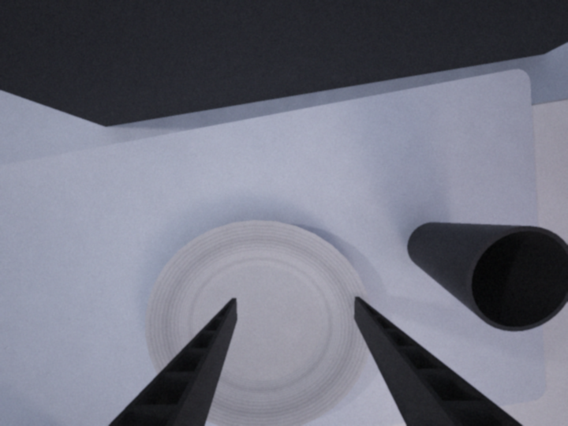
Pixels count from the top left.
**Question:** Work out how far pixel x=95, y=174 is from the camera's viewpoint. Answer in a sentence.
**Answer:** Its depth is about 19.7 centimeters.

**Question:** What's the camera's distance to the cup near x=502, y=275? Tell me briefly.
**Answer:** Depth: 16.4 centimeters.

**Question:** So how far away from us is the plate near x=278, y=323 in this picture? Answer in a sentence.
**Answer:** It's about 21.1 centimeters away.

